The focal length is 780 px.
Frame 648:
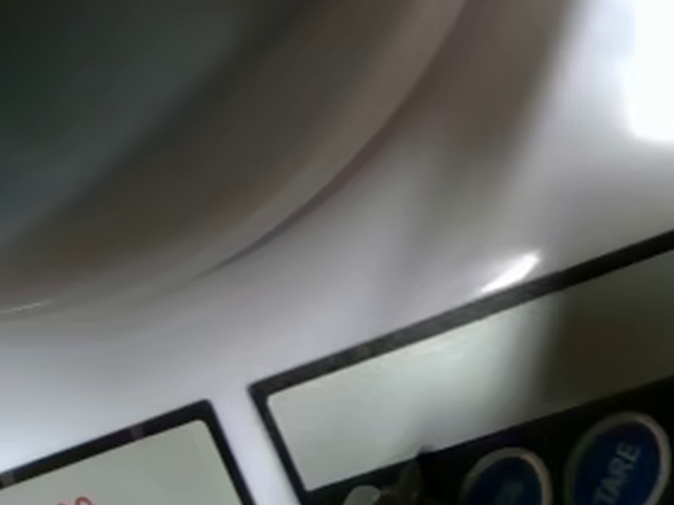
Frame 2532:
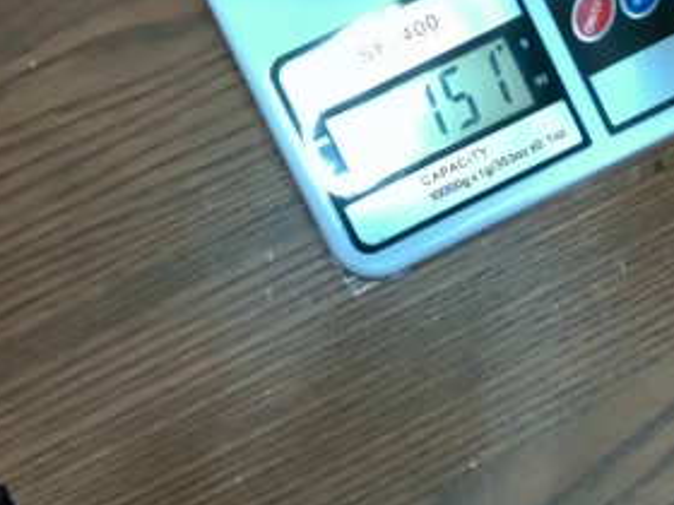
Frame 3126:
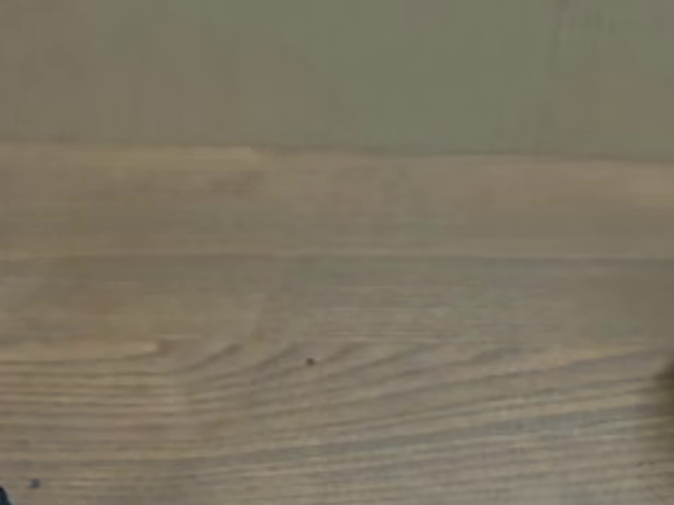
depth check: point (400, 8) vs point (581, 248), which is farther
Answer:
Point (400, 8) is further.
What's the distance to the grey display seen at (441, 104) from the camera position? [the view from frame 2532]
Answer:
It's roughly 20.3 cm from the lens.
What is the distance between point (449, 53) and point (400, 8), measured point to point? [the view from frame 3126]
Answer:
That's roughly 5.0 cm.
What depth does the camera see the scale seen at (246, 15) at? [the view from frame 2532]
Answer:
Close to 20.6 cm.
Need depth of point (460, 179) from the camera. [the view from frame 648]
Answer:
Close to 9.1 cm.
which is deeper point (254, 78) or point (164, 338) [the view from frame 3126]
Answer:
Point (254, 78).
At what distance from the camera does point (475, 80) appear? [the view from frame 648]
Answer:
9.0 cm, roughly.
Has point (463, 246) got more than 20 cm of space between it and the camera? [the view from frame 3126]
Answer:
Yep.
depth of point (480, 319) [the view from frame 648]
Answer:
It's 9.0 cm away.
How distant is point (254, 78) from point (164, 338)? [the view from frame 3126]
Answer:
It's about 25.9 cm.
